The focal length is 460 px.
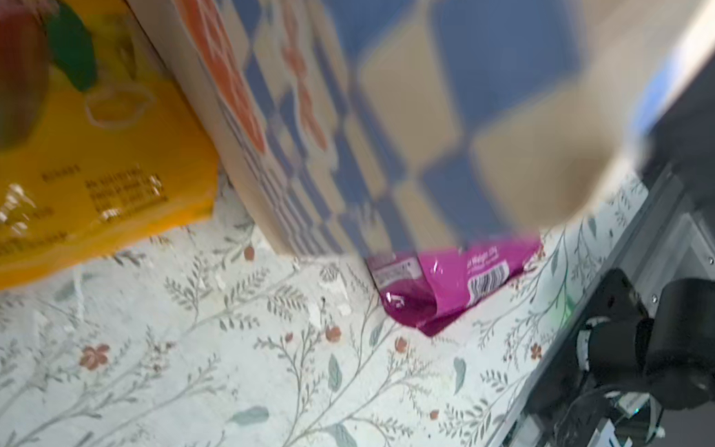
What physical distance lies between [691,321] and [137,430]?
38.4 centimetres

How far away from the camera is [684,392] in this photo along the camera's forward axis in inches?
13.23

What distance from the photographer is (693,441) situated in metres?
0.486

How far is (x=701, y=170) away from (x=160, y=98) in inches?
25.32

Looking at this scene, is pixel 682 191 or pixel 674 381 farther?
pixel 682 191

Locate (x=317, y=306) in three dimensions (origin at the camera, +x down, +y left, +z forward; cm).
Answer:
(5.6, 2.7, 33.9)

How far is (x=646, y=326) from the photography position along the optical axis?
39.2 cm

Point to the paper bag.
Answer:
(384, 21)

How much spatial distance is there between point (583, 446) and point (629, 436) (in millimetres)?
82

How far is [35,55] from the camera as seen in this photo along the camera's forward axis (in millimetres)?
238

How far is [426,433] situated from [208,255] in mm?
203

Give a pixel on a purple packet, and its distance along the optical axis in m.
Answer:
(449, 278), 0.319 m

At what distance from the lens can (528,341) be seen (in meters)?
0.417

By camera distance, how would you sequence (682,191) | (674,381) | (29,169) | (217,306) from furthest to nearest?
(682,191), (674,381), (217,306), (29,169)

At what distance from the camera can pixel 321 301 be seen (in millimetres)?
341

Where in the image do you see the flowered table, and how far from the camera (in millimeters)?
[169,412], 286 millimeters

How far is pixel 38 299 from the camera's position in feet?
0.894

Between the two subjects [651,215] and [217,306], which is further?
[651,215]

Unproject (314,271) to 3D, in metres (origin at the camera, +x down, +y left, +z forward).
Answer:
(0.032, 0.030, 0.341)

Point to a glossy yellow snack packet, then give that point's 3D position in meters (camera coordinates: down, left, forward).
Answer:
(12, 106), at (-0.049, 0.152, 0.221)

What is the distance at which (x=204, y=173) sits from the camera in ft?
0.864
